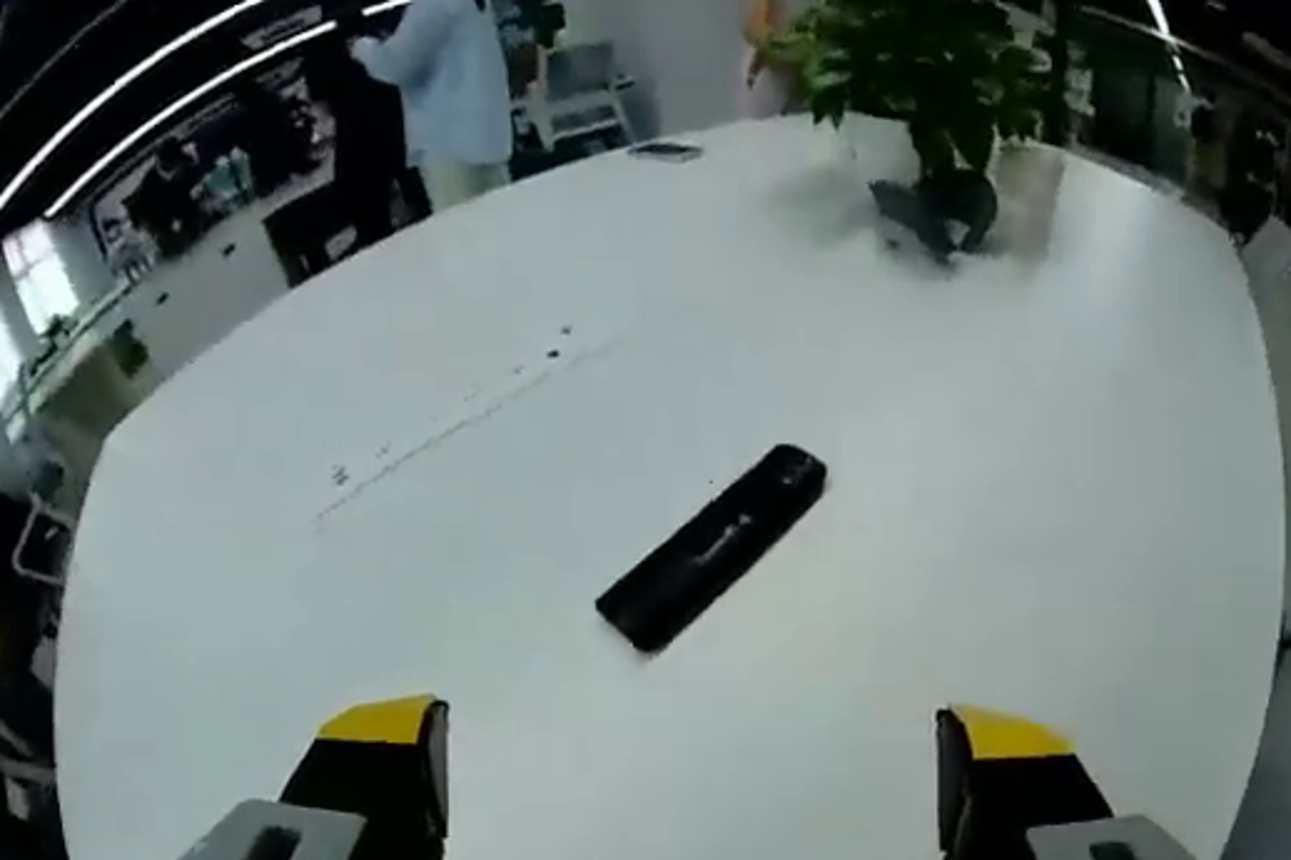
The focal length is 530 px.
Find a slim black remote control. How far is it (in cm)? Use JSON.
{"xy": [714, 544], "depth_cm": 27.2}
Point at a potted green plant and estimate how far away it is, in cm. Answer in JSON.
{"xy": [935, 81], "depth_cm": 44.2}
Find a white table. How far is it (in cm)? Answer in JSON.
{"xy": [1025, 504], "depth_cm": 28.5}
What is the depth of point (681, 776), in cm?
19.8
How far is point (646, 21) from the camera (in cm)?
190.8
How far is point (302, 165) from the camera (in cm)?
160.5
